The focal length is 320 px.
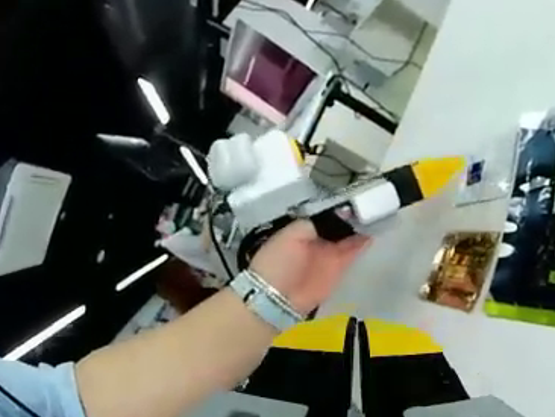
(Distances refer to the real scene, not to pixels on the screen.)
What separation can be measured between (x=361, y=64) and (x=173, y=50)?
306.0 centimetres

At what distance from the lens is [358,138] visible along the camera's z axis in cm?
186.3

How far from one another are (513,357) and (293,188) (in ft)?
0.597

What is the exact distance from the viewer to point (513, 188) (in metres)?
0.183

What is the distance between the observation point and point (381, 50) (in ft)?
9.253

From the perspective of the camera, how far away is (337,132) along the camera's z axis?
6.104 ft

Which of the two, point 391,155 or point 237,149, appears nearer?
point 237,149

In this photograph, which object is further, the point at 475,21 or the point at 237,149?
the point at 475,21

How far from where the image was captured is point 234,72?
2.533ft

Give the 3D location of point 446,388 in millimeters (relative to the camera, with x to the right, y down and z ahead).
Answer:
(36, 44, 59)

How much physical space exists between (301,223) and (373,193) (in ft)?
0.198

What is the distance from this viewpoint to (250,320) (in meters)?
0.253

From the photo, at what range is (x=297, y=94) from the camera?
71.9 centimetres

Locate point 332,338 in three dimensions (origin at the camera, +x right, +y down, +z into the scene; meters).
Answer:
(0.015, 0.039, 0.089)

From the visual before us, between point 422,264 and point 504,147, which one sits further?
point 422,264

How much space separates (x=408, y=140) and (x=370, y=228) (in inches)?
9.72

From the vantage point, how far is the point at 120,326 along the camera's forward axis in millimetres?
4182

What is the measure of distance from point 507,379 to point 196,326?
228 mm

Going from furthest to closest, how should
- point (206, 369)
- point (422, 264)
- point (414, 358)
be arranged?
point (422, 264) → point (206, 369) → point (414, 358)

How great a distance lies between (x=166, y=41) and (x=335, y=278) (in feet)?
2.142

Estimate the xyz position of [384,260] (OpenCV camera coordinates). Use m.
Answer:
(0.116, 0.059, 0.338)

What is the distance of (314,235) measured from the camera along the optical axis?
0.791ft

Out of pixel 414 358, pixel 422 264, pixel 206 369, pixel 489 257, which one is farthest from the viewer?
pixel 422 264
